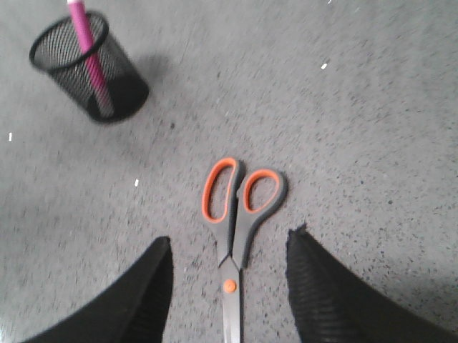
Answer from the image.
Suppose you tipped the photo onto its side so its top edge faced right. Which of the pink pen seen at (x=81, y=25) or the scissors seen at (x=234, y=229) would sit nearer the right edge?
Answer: The pink pen.
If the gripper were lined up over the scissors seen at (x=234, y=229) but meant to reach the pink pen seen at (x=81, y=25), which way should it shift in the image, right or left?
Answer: Left.
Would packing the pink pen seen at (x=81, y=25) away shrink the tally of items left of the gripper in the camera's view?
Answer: Yes.
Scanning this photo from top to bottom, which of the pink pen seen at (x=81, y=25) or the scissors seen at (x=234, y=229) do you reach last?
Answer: The scissors.
